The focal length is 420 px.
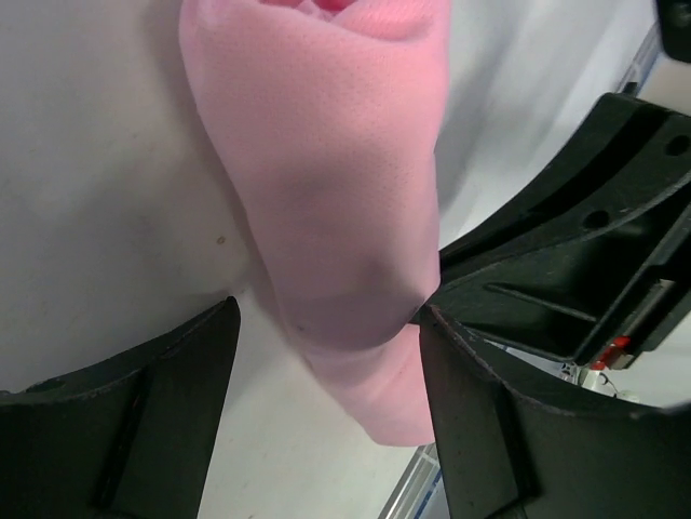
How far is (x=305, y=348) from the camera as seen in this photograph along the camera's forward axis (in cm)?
16.4

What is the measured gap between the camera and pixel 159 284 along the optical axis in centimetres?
12.8

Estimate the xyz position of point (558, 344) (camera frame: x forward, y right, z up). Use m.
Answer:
(0.181, 0.093, -0.035)

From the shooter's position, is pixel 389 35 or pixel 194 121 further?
pixel 194 121

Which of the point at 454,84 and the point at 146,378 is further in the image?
the point at 454,84

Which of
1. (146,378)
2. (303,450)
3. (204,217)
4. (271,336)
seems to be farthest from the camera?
(303,450)

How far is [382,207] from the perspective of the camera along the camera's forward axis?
0.376ft

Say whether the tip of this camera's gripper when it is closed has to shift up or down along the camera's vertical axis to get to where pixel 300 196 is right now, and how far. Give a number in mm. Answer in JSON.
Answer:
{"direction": "up", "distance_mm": 35}

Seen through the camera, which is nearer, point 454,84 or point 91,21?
point 91,21

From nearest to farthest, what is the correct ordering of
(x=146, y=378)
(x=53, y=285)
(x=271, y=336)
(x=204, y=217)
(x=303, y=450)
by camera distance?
(x=146, y=378) < (x=53, y=285) < (x=204, y=217) < (x=271, y=336) < (x=303, y=450)

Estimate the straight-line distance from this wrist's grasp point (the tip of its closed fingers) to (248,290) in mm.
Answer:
31

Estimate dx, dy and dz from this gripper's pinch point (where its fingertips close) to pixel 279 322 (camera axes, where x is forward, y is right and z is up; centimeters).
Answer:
(2.5, -2.1, -0.7)

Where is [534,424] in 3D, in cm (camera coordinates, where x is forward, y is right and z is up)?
(5.9, 2.7, -2.3)

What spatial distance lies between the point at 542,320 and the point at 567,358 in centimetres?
1.8

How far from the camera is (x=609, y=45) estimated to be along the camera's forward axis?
40.5cm

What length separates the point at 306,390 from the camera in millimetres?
203

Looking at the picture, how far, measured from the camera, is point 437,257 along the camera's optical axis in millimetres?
151

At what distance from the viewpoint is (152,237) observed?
0.400 feet

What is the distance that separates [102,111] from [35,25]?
0.066 feet

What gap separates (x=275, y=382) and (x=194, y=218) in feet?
0.283

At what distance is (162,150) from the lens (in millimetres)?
116

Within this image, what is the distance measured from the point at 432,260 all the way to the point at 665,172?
0.082 metres

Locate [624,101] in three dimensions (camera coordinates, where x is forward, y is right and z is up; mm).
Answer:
(161, 108, 62)

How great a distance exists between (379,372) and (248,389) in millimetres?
54

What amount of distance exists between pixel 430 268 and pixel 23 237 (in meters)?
0.116

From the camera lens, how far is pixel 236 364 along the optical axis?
0.534ft

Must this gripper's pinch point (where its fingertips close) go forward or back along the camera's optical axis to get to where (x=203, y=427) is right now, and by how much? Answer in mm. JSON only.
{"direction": "back", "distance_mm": 33}
